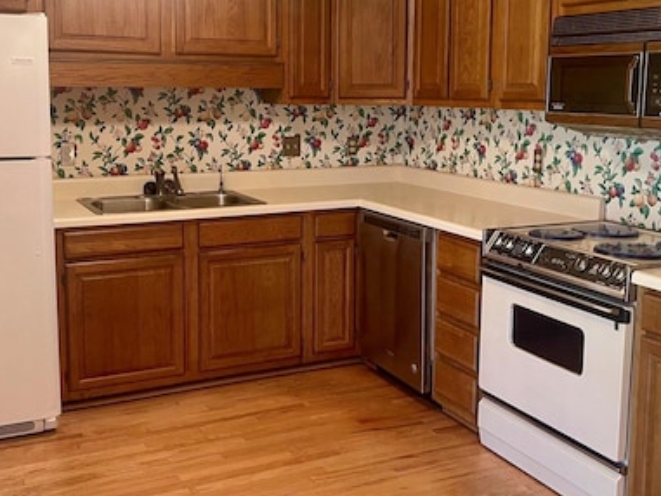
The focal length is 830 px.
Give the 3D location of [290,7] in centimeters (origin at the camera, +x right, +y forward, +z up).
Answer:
(-20, 415, 122)

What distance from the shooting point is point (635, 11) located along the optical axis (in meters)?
2.87

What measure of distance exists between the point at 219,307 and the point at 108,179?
2.93ft

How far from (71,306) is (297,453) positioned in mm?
1188

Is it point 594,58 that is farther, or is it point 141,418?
point 141,418

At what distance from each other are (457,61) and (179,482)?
2.24 m

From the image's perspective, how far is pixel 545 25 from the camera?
333 centimetres

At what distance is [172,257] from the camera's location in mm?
3833

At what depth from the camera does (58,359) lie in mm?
3546

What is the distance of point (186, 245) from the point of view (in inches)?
151

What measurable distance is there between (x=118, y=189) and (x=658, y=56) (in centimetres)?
266

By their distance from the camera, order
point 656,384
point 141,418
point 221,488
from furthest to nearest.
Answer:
point 141,418 → point 221,488 → point 656,384

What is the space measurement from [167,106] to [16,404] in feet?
5.50

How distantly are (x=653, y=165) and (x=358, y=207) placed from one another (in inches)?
57.3

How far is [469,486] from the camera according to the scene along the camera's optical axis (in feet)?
10.3

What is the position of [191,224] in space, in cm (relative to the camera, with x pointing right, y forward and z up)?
(-64, 384, 11)

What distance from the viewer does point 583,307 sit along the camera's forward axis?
2832 mm

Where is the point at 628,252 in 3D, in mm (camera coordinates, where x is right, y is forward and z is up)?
(1029, 2876, -13)

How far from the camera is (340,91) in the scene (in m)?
4.31

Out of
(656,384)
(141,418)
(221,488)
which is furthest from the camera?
(141,418)

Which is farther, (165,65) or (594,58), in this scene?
(165,65)

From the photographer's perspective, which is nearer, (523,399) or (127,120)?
(523,399)

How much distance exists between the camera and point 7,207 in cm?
328
